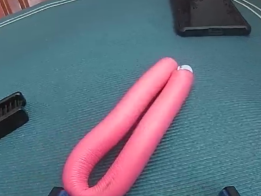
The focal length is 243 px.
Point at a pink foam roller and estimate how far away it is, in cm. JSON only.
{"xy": [124, 134], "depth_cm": 14.5}
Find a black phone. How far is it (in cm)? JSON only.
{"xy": [206, 8], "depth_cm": 24.6}
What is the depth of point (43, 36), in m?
0.277
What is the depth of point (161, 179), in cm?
13.6
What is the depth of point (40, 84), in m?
0.211
